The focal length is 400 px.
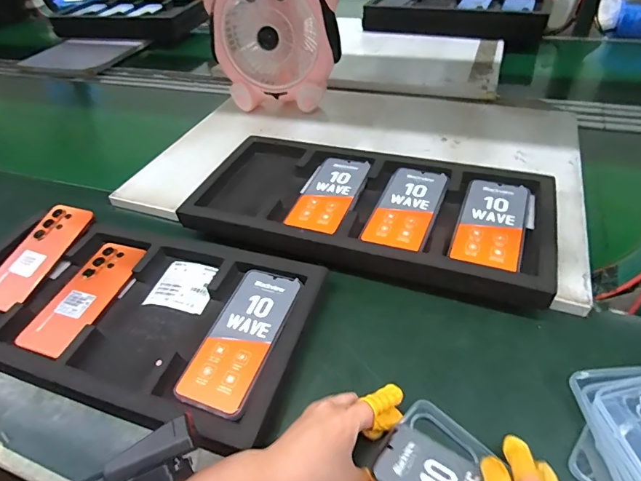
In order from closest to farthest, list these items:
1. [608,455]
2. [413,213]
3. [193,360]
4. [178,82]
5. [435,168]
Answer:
[608,455] → [193,360] → [413,213] → [435,168] → [178,82]

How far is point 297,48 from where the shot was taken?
0.839 metres

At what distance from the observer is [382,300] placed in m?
0.482

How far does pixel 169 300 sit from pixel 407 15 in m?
1.044

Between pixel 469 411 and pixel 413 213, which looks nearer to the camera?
pixel 469 411

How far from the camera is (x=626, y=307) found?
0.453 metres

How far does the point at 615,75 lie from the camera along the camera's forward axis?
1118 mm

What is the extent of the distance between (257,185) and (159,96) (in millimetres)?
686

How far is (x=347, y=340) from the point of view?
455mm

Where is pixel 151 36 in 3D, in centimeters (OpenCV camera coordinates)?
(-55.6, -67.2, 132.9)

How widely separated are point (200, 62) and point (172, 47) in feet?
0.322

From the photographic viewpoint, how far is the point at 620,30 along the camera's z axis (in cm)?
105.9

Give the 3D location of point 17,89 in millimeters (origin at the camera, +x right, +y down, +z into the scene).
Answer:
(-932, -465, 1243)

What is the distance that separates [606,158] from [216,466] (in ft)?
2.330

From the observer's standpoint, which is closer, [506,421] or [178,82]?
[506,421]

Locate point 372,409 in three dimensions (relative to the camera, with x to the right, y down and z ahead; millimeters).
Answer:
(44, 144, 346)

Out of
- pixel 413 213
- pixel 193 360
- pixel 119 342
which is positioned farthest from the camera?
pixel 413 213

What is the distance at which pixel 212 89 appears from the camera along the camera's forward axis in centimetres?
108.4

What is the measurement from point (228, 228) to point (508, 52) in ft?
2.987

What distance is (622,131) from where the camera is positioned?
723mm

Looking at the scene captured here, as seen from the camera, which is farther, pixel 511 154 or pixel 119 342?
pixel 511 154

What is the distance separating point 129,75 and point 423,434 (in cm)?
119.4

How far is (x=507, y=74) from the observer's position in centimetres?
101.7
